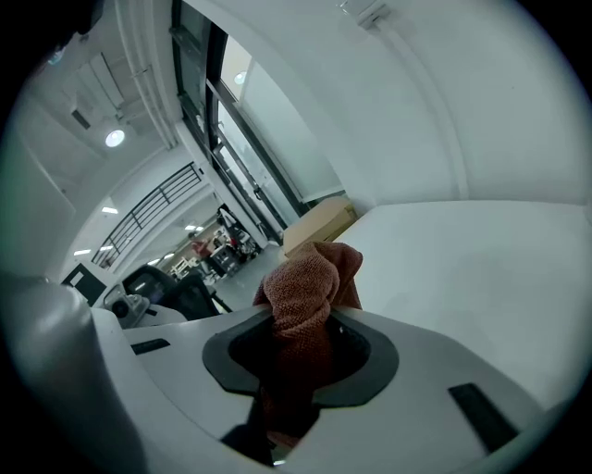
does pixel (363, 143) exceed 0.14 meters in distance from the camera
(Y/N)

Y

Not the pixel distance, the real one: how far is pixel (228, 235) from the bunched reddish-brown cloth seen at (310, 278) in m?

3.86 meters

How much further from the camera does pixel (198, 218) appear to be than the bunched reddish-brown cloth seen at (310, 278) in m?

3.82 meters

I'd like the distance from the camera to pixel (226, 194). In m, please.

3.29 meters

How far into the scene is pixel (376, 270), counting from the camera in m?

0.25 meters

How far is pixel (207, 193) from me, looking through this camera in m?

3.86 meters

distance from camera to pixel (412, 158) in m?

0.27 meters

